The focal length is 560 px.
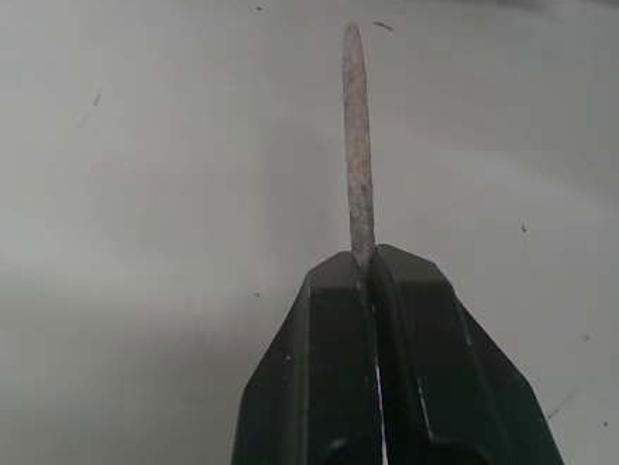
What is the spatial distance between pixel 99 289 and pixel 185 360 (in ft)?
0.080

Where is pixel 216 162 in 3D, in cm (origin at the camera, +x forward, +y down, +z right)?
(13.3, -1.7, -2.2)

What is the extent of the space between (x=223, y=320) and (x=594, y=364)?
0.292 feet

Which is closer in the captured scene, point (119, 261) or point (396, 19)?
point (119, 261)

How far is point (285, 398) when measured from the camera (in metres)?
0.065

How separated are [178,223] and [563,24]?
0.131 m

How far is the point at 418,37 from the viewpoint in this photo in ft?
0.511

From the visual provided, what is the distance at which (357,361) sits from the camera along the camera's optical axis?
6.5cm

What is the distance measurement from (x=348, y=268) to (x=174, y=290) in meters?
0.052

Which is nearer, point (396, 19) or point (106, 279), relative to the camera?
point (106, 279)

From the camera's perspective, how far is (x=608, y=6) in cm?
17.2

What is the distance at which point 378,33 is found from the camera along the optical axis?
0.505 ft

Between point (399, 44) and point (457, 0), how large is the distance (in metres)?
0.027

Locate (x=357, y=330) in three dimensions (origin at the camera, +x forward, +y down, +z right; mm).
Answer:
(70, 12, 6)

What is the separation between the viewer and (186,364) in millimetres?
118

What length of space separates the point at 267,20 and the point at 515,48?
0.073 m

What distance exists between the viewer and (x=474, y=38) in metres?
0.159

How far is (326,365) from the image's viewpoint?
0.211 feet

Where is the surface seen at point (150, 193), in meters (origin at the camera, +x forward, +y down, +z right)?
(0.128, -0.009, -0.037)

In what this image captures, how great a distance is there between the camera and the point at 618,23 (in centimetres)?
17.1
